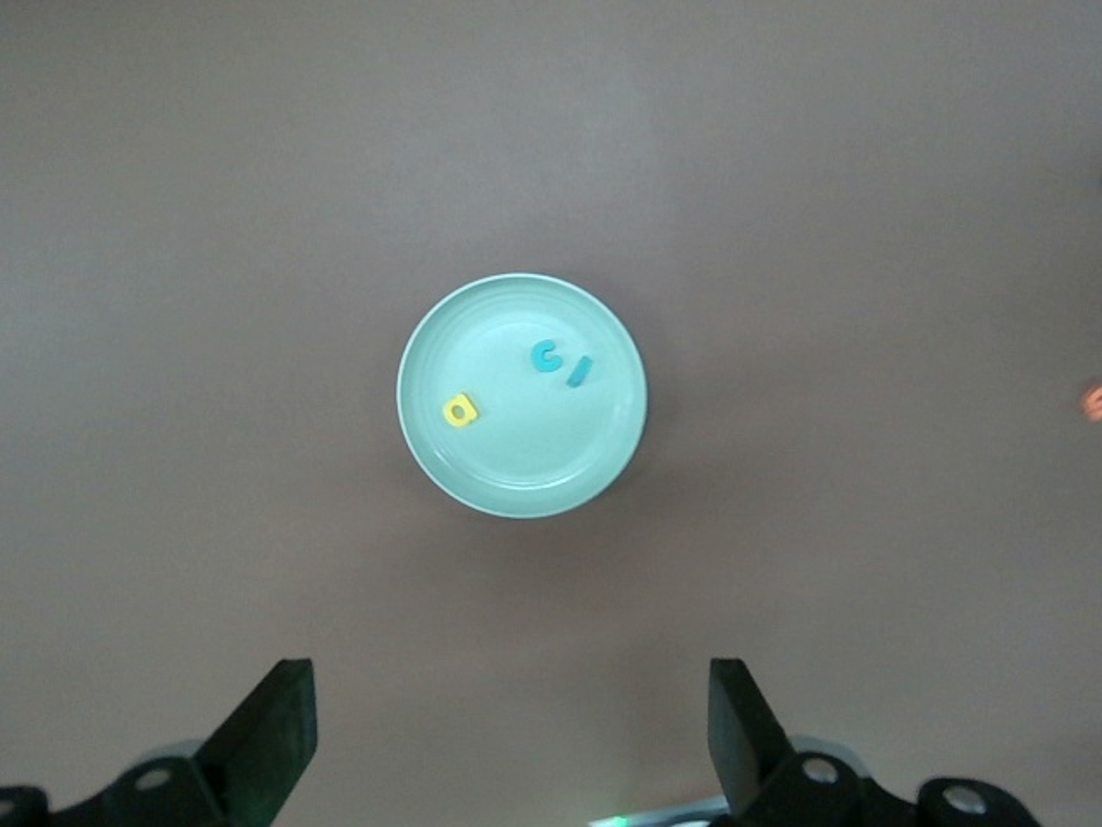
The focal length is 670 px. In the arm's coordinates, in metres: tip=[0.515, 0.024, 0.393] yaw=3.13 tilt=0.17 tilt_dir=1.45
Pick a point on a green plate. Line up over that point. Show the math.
Green plate: pixel (522, 379)
Where the gripper would land: (551, 374)
Error right in the picture ≈ -0.024 m
Error up in the picture ≈ -0.004 m
Picture right, in the arm's axes = (cos(yaw), sin(yaw)) = (cos(3.13), sin(3.13)) = (-1.000, 0.012)
Picture up, in the arm's axes = (-sin(yaw), cos(yaw)) = (-0.012, -1.000)
Move = error right × picture right + error up × picture up = -0.024 × (-1.000, 0.012) + (-0.004) × (-0.012, -1.000) = (0.024, 0.004) m
New position = tip + move = (0.515, 0.024) + (0.024, 0.004) = (0.539, 0.028) m
Distance to move = √(0.024² + 0.004²) = 0.024 m
Lined up already (within 0.02 m)? 0.024 ≥ 0.02, so no
